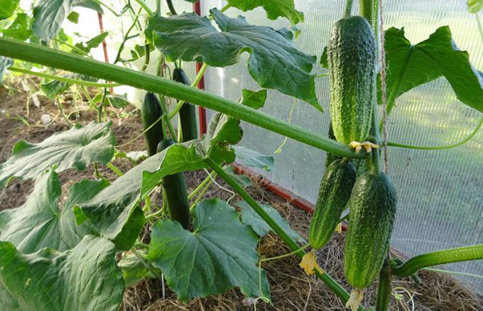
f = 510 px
**How far is the small cucumber at (369,227) away from the cucumber at (352,79)?**
13.5 cm.

**Would the large green leaf at (235,42) be farther from the viewpoint than the small cucumber at (369,227)? Write 1 for yes and 0 for no.**
1

**From where this photo was taken, how far away is the cucumber at (352,79)?**
46.0 cm.

**What depth does the camera see pixel (454,165) at?**
75.7 cm.

**Tell me the distance between the camera and pixel (38,266).**
56.8 cm.

**I'd like the distance from the camera to pixel (111,224).**
53.8 cm.

**How far back from the lens is pixel (392,53)?**
59.9 cm.

